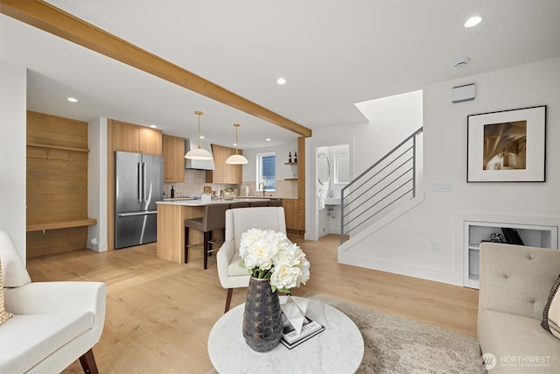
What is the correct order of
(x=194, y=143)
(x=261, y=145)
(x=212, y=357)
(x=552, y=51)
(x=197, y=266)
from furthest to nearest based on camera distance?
(x=261, y=145)
(x=194, y=143)
(x=197, y=266)
(x=552, y=51)
(x=212, y=357)

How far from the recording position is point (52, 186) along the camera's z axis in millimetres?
4090

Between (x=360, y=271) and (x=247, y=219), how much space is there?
5.75 feet

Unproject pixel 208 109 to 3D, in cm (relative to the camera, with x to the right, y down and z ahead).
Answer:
(-114, -123, 384)

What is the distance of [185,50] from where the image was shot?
2.22m

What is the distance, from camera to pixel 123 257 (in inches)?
153

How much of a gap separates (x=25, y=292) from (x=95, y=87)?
256cm

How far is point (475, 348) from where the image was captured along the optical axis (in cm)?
167

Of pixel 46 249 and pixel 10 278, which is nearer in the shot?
pixel 10 278

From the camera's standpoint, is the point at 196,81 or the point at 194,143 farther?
the point at 194,143

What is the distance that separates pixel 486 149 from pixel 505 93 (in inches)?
24.0

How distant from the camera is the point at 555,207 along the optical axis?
2.38m

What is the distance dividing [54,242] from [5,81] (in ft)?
9.61

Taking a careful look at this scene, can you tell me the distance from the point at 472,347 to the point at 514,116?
2.31 meters

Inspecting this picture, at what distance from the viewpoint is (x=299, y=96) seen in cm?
334

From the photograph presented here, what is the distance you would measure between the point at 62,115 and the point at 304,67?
4.23 m

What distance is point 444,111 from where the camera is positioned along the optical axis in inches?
114

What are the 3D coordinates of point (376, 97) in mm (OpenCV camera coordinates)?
(1351, -1247, 3355)

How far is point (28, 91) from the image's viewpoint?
3105 millimetres

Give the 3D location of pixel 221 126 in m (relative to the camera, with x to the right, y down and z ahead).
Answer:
(-1.19, -1.24, 4.93)

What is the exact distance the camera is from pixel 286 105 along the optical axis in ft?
12.1

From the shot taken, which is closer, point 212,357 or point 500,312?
point 212,357

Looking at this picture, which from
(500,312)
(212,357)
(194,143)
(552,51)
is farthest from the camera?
(194,143)
